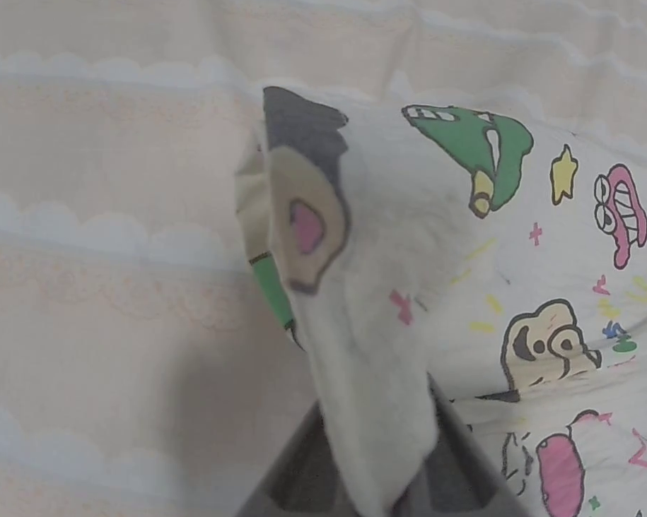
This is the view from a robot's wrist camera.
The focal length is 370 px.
closer to camera (the surface at x=489, y=22 vs the surface at x=77, y=212): the surface at x=77, y=212
Distance (the surface at x=150, y=235, the surface at x=619, y=135): 0.251 metres
estimated depth of the surface at x=224, y=182: 0.136 metres
viewer distance to the surface at x=201, y=240: 0.130 metres
